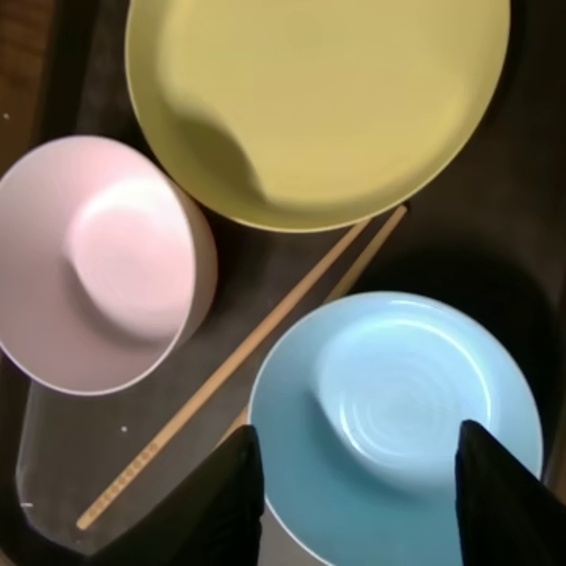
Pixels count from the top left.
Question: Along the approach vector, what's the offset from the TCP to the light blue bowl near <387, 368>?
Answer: The along-axis distance from the fingertips to the light blue bowl near <387, 368> works out to 13.9 centimeters.

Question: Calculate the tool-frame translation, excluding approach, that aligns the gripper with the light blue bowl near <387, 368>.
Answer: To line the gripper up with the light blue bowl near <387, 368> in its own frame, it should move 1.8 centimeters to the right and 7.2 centimeters down.

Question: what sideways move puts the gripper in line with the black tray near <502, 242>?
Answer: Compared with the fingertips, the black tray near <502, 242> sits off to the side by 7.1 centimeters to the right.

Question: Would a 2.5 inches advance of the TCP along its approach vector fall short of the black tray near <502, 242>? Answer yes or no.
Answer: Yes

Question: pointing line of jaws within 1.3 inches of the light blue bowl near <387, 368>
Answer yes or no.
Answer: No

